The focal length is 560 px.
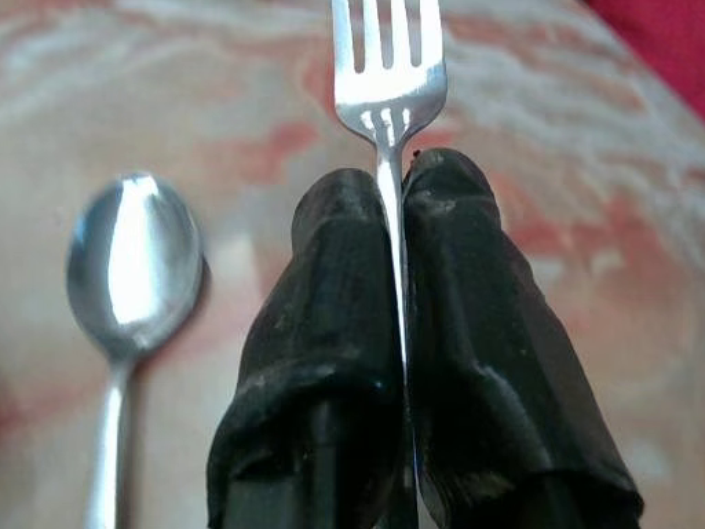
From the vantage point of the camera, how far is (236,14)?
30.1 cm

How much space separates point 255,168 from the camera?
22.2 cm

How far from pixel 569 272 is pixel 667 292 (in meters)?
0.033

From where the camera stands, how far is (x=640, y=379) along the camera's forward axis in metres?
0.166

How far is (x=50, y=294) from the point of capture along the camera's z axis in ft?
0.594

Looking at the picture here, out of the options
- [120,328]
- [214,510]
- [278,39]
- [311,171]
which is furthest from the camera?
[278,39]

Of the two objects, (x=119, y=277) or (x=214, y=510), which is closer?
(x=214, y=510)

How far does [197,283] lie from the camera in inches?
7.19

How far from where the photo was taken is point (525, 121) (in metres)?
0.244

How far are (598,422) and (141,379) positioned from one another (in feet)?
0.429

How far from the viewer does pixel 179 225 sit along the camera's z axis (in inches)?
7.61

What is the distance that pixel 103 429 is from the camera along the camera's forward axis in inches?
5.97

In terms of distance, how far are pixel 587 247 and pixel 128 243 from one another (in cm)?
15.6

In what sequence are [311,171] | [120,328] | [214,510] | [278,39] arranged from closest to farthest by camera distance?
[214,510] → [120,328] → [311,171] → [278,39]

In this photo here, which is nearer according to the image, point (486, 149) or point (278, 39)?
point (486, 149)

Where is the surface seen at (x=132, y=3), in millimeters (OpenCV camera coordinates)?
(-124, -147, 309)

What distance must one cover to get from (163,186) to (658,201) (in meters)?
0.190

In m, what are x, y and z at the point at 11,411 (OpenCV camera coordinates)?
(-0.094, 0.040, 0.156)

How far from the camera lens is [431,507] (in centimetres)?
7.0

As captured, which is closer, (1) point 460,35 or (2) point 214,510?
(2) point 214,510

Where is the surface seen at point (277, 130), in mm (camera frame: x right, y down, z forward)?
(-33, -58, 238)

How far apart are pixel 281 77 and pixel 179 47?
61mm

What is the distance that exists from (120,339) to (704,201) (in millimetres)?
218
